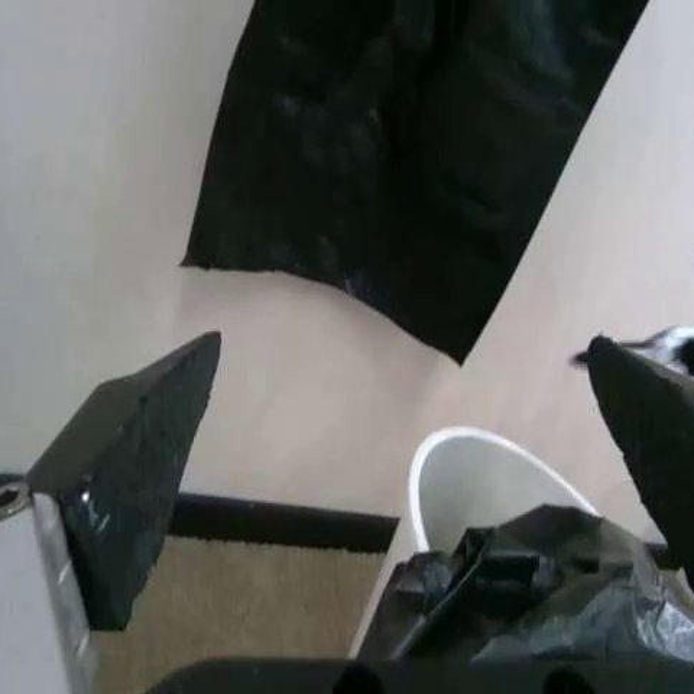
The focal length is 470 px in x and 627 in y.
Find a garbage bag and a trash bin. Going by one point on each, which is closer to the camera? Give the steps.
Garbage bag: pixel (391, 145), depth ≈ 41.1 cm
Trash bin: pixel (472, 477), depth ≈ 49.9 cm
Compare the depths: 41.1 < 49.9
Closer: garbage bag
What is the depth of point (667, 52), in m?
0.489
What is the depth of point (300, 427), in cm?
57.2
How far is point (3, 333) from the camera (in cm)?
42.1
